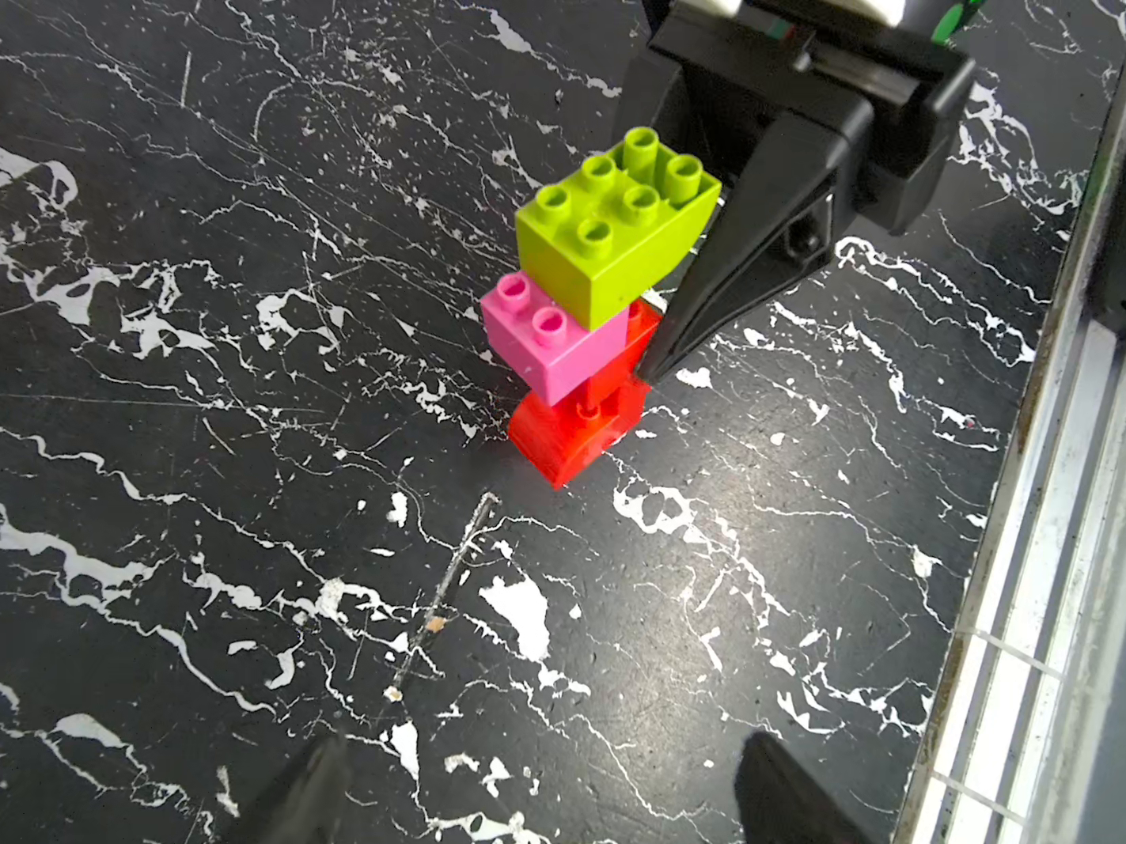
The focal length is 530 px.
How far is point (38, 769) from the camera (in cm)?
21.4
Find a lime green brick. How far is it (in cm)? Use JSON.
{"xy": [608, 228], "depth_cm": 12.6}
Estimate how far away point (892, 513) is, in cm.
29.3
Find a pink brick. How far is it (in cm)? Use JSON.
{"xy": [540, 341], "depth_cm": 13.8}
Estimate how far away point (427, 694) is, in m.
0.24
